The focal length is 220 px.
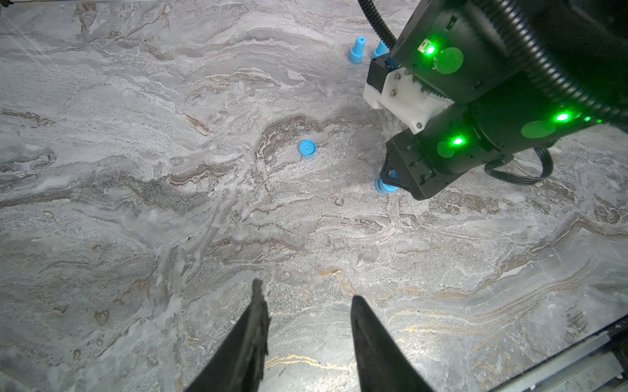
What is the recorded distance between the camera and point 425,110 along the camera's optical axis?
8.71 inches

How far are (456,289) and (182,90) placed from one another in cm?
49.2

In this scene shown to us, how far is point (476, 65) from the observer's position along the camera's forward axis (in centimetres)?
13.1

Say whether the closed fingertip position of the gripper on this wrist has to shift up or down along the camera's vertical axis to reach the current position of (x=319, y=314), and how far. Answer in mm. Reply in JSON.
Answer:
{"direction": "down", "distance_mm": 95}

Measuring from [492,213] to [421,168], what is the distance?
0.738 feet

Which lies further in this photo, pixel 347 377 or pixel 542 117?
pixel 347 377

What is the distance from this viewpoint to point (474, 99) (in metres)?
0.15

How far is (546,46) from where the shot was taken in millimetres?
111

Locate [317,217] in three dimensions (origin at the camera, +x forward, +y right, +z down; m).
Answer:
(0.307, 0.011, 0.043)

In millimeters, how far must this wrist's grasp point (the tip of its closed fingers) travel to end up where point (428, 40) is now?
162

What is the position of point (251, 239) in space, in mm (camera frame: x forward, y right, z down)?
(285, -75, 67)

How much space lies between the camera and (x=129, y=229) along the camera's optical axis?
0.27 metres

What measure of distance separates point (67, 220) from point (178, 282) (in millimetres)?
157

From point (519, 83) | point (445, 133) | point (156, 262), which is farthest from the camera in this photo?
point (156, 262)

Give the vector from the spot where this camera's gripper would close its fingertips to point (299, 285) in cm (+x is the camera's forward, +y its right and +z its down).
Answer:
(17.7, -1.2, 6.6)

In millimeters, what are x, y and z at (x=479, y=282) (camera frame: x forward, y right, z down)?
(301, 233, 126)

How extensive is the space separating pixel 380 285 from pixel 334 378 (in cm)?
10.9

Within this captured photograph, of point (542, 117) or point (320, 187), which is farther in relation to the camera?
point (320, 187)

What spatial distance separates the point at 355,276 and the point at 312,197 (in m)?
0.11

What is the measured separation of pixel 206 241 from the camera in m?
0.28

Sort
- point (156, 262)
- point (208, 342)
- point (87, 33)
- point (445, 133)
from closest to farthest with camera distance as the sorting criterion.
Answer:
point (445, 133) → point (208, 342) → point (156, 262) → point (87, 33)

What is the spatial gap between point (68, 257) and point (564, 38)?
0.45 meters

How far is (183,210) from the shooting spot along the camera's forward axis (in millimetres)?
288

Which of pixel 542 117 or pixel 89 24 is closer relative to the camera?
pixel 542 117

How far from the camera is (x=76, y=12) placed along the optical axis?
0.40 meters

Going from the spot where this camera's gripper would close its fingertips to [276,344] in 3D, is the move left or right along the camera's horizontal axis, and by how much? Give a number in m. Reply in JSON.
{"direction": "left", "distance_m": 0.037}

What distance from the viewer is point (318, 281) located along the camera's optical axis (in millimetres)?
277
